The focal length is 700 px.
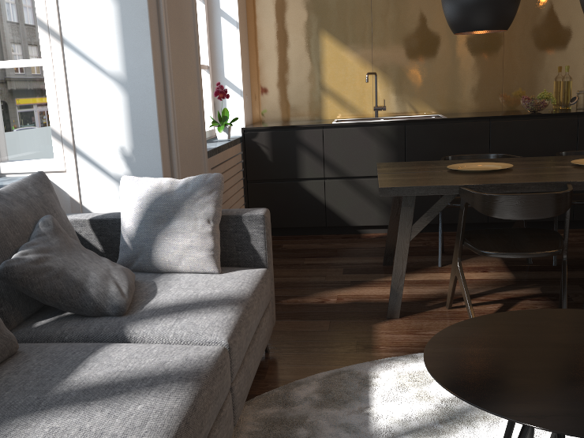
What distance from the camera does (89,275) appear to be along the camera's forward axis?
2.48 meters

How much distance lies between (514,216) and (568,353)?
1412 millimetres

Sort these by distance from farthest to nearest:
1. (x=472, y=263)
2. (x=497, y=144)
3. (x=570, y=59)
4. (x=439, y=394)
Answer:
(x=570, y=59)
(x=497, y=144)
(x=472, y=263)
(x=439, y=394)

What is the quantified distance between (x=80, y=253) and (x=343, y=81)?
3.94 metres

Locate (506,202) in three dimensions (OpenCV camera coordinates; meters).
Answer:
(0.95, -0.07, 3.15)

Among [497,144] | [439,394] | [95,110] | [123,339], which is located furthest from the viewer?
[497,144]

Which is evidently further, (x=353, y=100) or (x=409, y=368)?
(x=353, y=100)

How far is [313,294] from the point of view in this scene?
4.06 meters

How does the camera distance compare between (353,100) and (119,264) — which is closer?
(119,264)

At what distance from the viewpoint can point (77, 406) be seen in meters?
1.70

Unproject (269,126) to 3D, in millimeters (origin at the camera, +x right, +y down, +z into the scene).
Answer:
(-179, -724, 5540)

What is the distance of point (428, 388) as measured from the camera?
8.91ft

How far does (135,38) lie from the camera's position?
3388 millimetres

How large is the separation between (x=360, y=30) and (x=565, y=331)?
14.7 feet

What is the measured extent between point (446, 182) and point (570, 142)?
2265 millimetres

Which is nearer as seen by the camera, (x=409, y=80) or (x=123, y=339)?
(x=123, y=339)

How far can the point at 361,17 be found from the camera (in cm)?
600

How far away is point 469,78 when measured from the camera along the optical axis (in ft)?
19.7

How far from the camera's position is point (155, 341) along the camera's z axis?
2243 mm

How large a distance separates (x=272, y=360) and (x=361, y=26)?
3747mm

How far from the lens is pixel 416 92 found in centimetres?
607

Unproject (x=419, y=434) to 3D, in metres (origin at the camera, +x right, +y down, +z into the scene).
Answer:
(0.44, 0.74, 2.37)

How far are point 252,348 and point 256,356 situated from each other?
0.05 meters
